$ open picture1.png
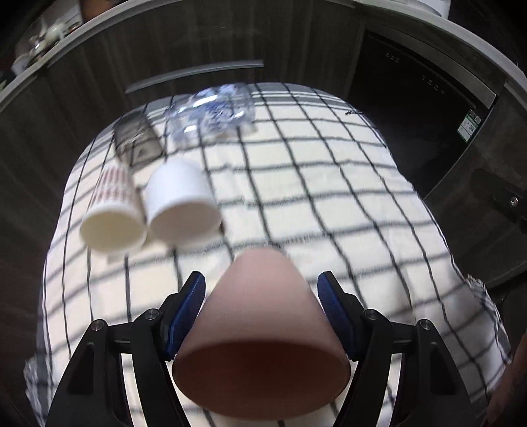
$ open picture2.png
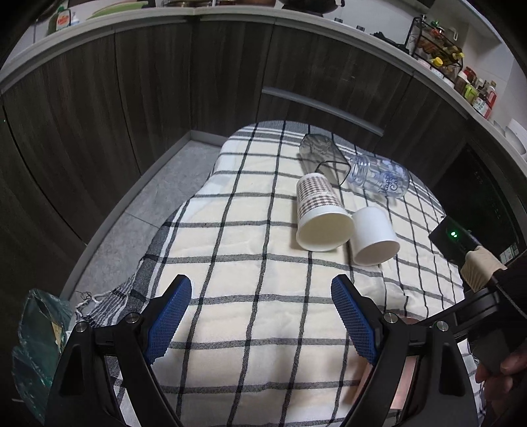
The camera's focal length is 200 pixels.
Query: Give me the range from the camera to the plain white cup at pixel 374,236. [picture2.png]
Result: Depth: 22.0 cm.
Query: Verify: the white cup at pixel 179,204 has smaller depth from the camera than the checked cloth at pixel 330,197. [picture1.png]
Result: Yes.
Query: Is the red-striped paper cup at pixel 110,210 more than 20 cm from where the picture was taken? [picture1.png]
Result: No.
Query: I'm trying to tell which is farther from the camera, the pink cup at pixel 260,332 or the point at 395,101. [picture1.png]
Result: That's the point at 395,101.
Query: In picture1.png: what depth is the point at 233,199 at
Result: Close to 22.5 cm.
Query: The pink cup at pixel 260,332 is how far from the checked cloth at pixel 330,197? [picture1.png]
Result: The distance is about 19.3 cm.
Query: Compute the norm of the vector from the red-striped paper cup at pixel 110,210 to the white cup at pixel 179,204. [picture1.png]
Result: Roughly 7.0 cm in a straight line.
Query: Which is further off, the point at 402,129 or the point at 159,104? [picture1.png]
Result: That would be the point at 402,129.
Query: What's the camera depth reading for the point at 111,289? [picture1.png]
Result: About 16.6 cm from the camera.
